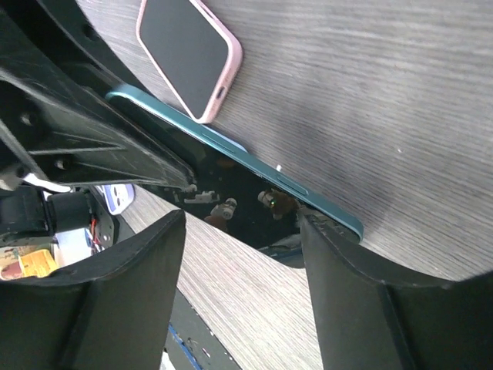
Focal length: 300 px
**Question:** Is the axis the gripper points along within 2cm of the light blue phone case at [208, 136]?
(1) No
(2) Yes
**Answer:** (1) No

**Question:** If someone dragged the pink phone case at [235, 52] to the light blue phone case at [208, 136], would that drag bring the object closer to the camera or farther from it?
(1) farther
(2) closer
**Answer:** (2) closer

**Question:** Does the gripper's pointing line miss the pink phone case at [235, 52] by more than 4cm?
(1) No
(2) Yes
**Answer:** (1) No

